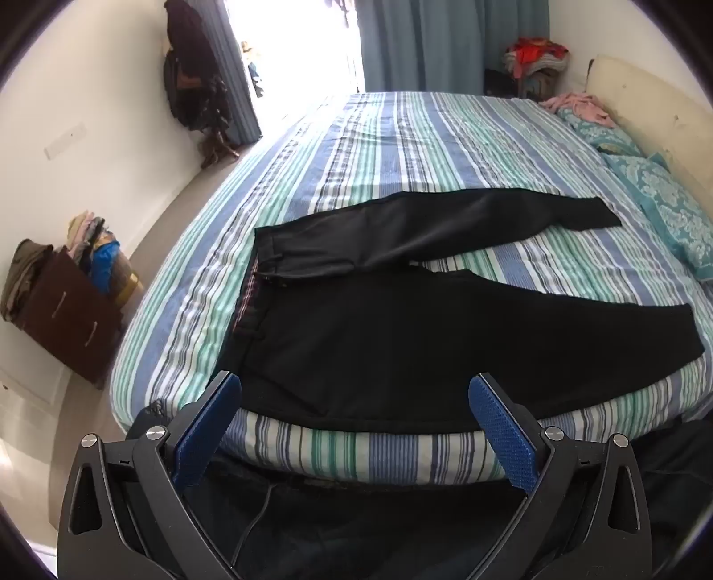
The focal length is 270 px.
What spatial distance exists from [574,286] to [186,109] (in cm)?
263.0

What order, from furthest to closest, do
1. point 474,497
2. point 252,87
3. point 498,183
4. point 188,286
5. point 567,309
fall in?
point 252,87, point 498,183, point 188,286, point 567,309, point 474,497

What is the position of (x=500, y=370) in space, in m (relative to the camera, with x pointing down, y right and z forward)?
(0.090, 0.179, 0.291)

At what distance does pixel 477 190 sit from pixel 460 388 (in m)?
0.467

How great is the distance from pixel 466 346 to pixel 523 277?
17.9 centimetres

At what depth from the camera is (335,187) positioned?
0.615 m

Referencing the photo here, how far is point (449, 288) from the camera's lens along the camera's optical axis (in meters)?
0.360

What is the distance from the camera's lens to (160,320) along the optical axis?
1.401 ft

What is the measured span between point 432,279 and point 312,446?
270mm

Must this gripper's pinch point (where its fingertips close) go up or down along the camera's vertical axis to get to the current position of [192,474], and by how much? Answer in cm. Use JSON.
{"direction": "down", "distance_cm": 2.0}

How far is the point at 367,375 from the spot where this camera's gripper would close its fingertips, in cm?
18.5

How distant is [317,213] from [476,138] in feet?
2.206

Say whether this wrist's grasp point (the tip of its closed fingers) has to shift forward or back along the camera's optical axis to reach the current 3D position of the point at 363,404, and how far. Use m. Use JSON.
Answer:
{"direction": "forward", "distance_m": 0.153}

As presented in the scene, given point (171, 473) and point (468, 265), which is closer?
point (171, 473)

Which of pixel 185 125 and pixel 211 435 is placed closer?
pixel 211 435

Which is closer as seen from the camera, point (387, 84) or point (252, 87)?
point (387, 84)

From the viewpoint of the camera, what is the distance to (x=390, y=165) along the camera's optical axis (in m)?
0.662

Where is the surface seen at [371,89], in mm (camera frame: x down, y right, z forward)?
(-1762, 161, 1872)

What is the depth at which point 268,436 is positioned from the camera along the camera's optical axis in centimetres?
28.4

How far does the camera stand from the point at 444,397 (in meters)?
0.279

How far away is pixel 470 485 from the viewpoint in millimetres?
245

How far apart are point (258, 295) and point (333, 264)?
5.06 inches

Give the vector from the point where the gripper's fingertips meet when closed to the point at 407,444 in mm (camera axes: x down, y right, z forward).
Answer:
(122, 58, 128)

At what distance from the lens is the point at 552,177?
608 mm

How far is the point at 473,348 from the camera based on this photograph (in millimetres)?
310

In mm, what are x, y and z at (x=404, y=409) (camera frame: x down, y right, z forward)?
(122, 55, 275)

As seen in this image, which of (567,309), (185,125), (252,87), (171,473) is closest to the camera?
(171,473)
